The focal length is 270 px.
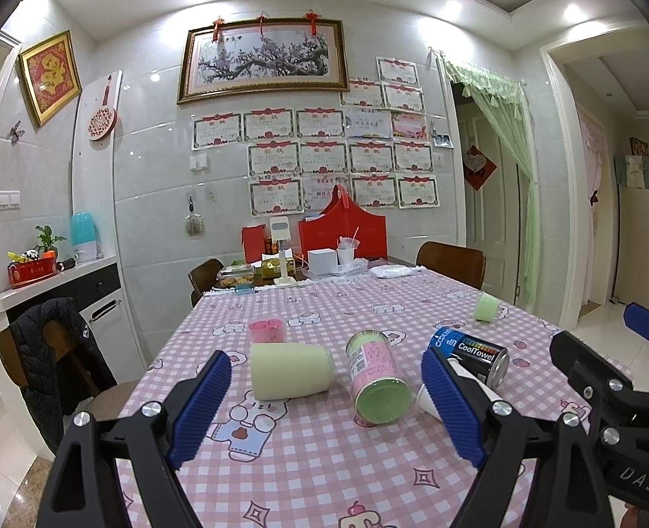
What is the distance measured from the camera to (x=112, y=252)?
1227 mm

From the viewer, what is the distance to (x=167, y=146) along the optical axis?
122.8 centimetres

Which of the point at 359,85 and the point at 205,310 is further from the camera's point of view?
the point at 359,85

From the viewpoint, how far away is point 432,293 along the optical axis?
73.3 centimetres

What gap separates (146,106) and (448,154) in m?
1.878

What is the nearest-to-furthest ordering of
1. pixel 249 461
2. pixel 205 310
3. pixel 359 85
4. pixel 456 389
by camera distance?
pixel 456 389
pixel 249 461
pixel 205 310
pixel 359 85

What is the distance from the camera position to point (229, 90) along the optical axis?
4.017ft

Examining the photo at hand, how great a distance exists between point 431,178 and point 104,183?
77.27 inches

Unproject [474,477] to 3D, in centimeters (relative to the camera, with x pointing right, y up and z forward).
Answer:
(14.5, -20.2, 17.3)

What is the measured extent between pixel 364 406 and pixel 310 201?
1.270 metres

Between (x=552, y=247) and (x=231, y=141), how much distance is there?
8.131 feet

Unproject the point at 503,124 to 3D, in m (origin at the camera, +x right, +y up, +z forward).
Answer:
(1.346, 1.079, 1.548)

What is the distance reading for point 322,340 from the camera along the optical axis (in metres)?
0.517

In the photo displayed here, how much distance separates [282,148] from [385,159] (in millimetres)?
581

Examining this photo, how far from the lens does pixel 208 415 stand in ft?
0.266

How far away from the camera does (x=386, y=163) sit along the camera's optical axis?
1.476m

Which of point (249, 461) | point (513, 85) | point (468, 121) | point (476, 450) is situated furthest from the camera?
point (468, 121)

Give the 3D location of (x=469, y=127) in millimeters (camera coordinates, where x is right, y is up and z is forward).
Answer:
(1362, 1311, 2090)

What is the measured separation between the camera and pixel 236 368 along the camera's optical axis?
1.390ft

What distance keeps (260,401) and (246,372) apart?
3.33 inches

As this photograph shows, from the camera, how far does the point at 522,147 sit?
1622 mm

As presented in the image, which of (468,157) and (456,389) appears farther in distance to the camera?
(468,157)

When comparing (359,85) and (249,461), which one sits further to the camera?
(359,85)
